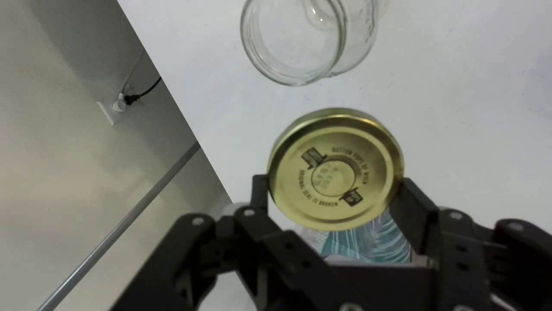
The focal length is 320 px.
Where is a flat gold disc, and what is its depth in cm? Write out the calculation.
Location: (334, 168)
Edges: (267, 169), (403, 169)
Size in the image = 403 − 267 = 136 px
Real size ≈ 6.5 cm
Depth = focal length × real size ÷ size in the image = 320 × 6.5 ÷ 136 = 15.3 cm
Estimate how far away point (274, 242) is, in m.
0.10
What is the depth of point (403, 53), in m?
0.32
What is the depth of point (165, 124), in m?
1.03
